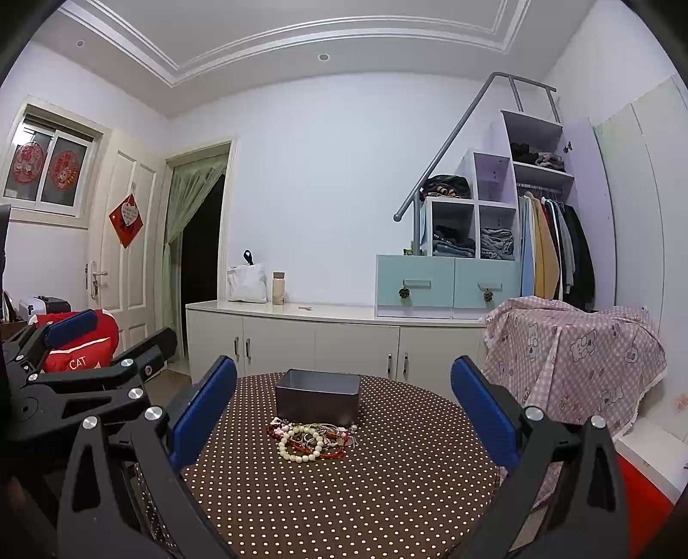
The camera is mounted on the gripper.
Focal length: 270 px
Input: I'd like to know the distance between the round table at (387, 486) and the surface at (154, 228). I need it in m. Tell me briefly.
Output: Around 2.49 metres, point to point.
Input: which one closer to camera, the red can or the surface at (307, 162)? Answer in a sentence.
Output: No red can in view, so I can't say.
